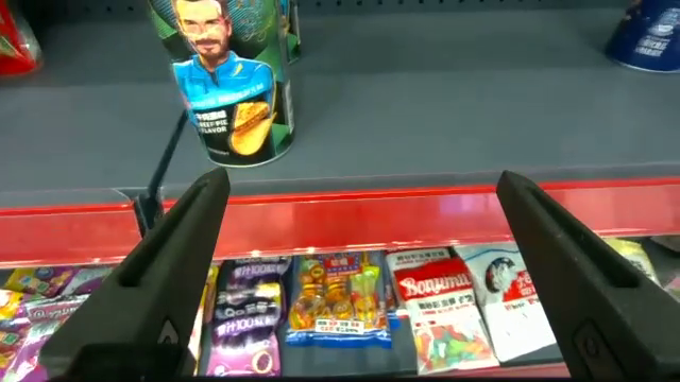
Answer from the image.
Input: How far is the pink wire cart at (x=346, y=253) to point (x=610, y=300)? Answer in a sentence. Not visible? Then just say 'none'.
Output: none
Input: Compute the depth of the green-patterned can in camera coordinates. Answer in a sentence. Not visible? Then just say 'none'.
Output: As far as I can tell, the green-patterned can is 18.8 centimetres from the camera.
